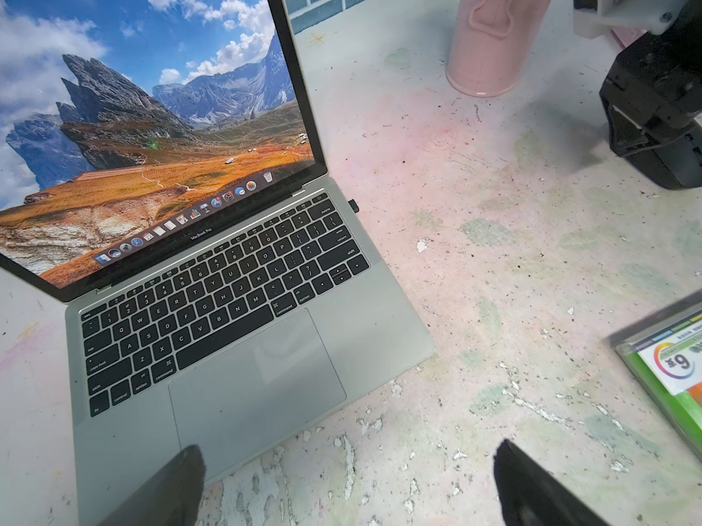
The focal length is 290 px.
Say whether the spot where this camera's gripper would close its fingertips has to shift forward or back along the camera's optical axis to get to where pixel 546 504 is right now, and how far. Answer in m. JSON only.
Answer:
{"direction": "back", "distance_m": 0.027}

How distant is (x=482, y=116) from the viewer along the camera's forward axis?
1.182 ft

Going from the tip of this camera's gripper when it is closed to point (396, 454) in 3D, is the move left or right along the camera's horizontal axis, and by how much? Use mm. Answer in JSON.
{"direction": "right", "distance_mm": 35}

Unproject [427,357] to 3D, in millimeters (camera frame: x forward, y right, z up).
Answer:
(240, 63, -74)

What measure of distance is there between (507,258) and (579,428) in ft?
0.448

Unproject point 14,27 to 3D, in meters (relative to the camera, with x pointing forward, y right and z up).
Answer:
(0.179, -0.196, 0.129)

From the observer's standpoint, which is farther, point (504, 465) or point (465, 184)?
point (465, 184)

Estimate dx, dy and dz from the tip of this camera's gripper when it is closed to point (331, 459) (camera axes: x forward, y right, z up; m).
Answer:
(0.127, -0.015, -0.086)

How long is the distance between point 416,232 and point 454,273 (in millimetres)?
54

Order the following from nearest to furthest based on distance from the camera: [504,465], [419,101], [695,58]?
[504,465]
[695,58]
[419,101]

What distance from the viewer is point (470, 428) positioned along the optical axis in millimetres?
220

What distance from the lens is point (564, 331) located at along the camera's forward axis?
9.65 inches

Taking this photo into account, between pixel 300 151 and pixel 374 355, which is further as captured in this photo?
pixel 300 151

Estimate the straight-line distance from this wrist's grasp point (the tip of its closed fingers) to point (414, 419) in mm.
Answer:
155

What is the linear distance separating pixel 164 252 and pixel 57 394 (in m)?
0.148

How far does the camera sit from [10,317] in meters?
0.297

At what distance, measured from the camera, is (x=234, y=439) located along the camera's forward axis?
0.227m

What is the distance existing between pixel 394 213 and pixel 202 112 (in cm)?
19.2

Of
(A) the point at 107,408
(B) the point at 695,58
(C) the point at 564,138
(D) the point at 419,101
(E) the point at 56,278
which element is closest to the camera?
(B) the point at 695,58

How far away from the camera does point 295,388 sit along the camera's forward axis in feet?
0.779

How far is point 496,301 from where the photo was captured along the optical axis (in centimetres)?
26.2

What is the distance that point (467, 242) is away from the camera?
0.951 ft

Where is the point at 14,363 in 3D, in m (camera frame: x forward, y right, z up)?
(0.274, -0.323, -0.089)

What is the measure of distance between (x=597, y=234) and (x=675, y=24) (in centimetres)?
14.6

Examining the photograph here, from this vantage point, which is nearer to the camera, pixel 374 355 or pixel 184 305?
pixel 374 355

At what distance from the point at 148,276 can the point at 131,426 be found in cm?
13.2

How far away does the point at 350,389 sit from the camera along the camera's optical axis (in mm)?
235
